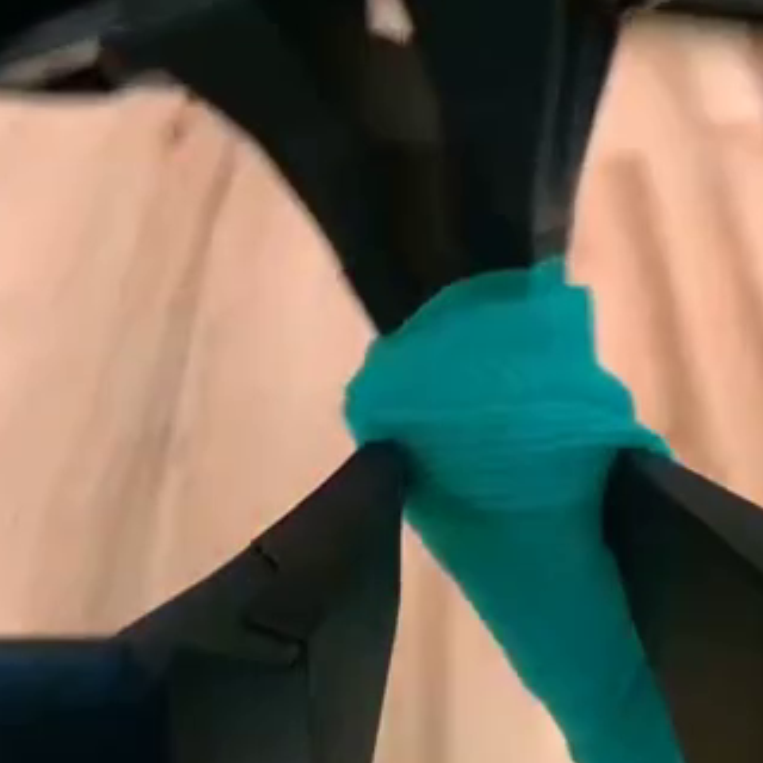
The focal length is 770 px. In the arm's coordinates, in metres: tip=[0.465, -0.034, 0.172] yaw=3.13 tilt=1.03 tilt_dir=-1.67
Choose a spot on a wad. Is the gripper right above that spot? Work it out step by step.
Wad: pixel (499, 540)
Where the gripper would land: (508, 488)
Gap right in the image ≈ -0.001 m
Gap up in the image ≈ -0.008 m
Image right, in the arm's axes = (cos(yaw), sin(yaw)) = (cos(3.13), sin(3.13)) = (-1.000, 0.012)
Image up, in the arm's axes = (-sin(yaw), cos(yaw)) = (-0.012, -1.000)
Move = gap right × image right + gap up × image up = -0.001 × (-1.000, 0.012) + (-0.008) × (-0.012, -1.000) = (0.001, 0.008) m
Target = tip + move = (0.465, -0.034) + (0.001, 0.008) = (0.466, -0.026) m
Length of the move = √(0.001² + 0.008²) = 0.008 m
Lined up (within 0.02 m)? 0.008 < 0.02, so yes
